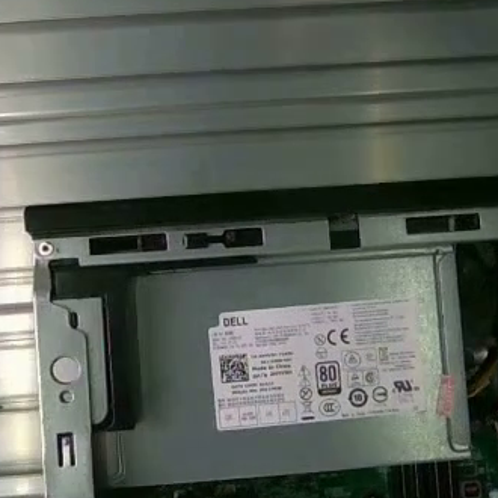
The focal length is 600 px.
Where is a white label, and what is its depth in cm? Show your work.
Location: (320, 362)
Opposite edges: (211, 373), (419, 353)
Apparent size = sqrt((419 - 211)^2 + (373 - 353)^2) = 209 px
Actual size: about 7.7 cm
Depth = focal length * actual size / apparent size = 600 * 7.7 / 209 = 22.1 cm
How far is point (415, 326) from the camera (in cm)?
21.9
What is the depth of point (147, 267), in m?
0.212
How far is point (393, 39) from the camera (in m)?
0.381
